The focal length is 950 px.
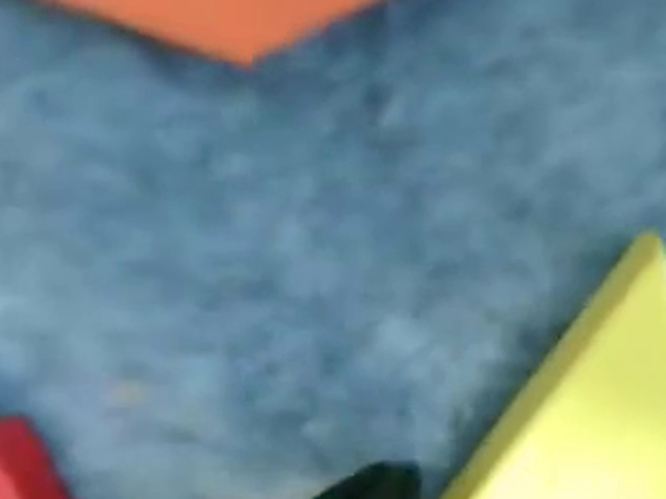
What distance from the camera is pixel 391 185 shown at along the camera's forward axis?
4.21 inches

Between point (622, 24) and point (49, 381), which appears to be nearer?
point (622, 24)

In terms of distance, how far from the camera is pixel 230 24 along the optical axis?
96 mm

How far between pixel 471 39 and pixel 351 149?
1.8 cm

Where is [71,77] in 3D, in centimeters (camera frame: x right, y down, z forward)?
(-2.7, -1.8, 10.7)

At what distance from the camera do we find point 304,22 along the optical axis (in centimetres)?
9.5

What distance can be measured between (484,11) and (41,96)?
48mm

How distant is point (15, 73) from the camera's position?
0.354 feet

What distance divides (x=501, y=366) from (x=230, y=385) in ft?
0.11

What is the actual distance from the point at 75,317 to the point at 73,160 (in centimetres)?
1.9

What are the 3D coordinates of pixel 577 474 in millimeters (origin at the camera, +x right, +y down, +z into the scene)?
(29, 27, 110)

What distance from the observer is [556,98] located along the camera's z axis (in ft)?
0.33

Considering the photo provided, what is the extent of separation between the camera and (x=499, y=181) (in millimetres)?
105

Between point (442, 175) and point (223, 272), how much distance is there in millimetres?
28

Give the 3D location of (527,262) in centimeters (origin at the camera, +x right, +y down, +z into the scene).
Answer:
(2.2, 0.1, 10.8)

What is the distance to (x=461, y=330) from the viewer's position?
11.2 centimetres

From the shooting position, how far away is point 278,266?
112 millimetres

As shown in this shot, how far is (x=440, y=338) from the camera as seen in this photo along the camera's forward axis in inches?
4.42

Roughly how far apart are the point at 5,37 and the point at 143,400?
0.142ft
